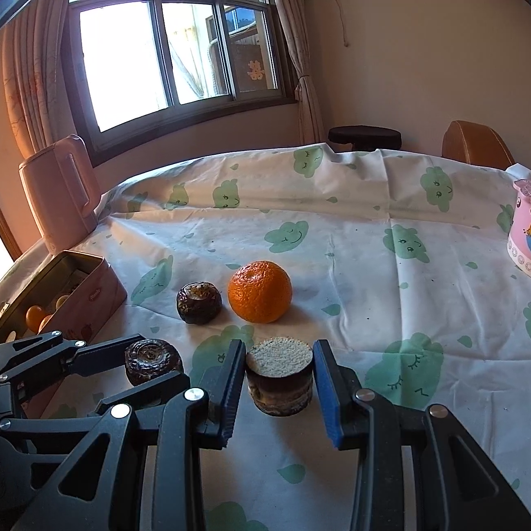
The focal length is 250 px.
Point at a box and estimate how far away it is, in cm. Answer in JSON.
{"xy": [77, 320], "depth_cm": 17.3}
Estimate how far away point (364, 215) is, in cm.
27.6
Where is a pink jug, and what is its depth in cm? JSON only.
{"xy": [66, 224], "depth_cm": 35.1}
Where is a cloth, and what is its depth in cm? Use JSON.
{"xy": [388, 244], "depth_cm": 22.7}
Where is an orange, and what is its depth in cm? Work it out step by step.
Pixel: (259, 288)
Endpoints: (228, 292), (291, 292)
Apparent size = 291 - 228 = 63 px
Actual size ≈ 4.5 cm
Distance = focal length · actual size / apparent size = 250 · 4.5 / 63 = 17.9 cm
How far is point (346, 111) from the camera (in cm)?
190.1
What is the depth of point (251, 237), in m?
0.274
